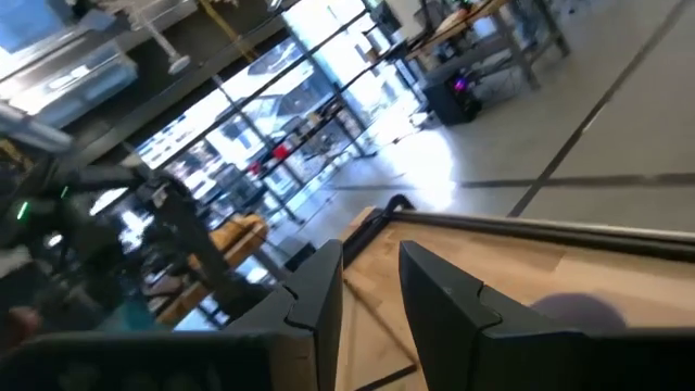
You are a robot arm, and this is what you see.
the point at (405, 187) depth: 3.47 m
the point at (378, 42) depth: 4.66 m
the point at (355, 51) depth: 4.90 m
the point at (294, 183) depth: 4.80 m
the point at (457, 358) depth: 0.07 m
